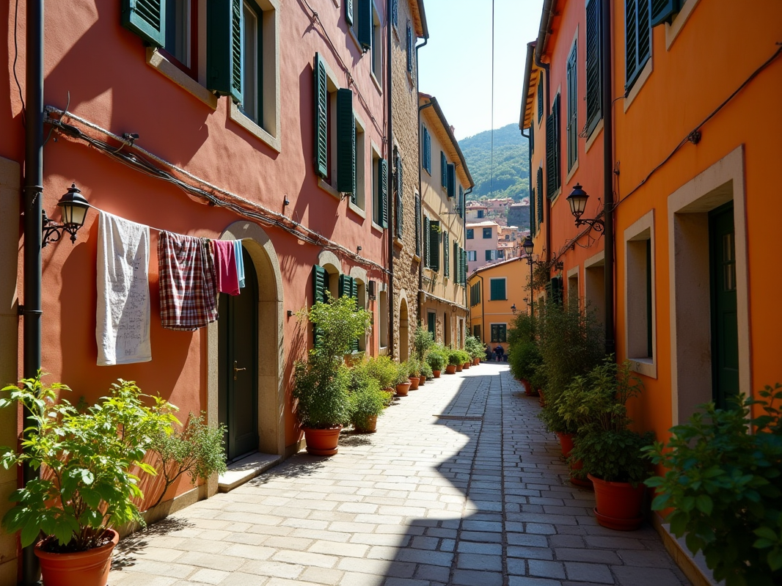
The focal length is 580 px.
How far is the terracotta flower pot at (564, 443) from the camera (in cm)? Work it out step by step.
Edges: (559, 431), (567, 458)
True size ≈ 33.4 cm
Size in pixels = √((567 − 559)² + (458 − 431)²) = 28 px
Distance = focal length × true size ÷ size in pixels = 580 × 33.4 ÷ 28 = 691.9 cm
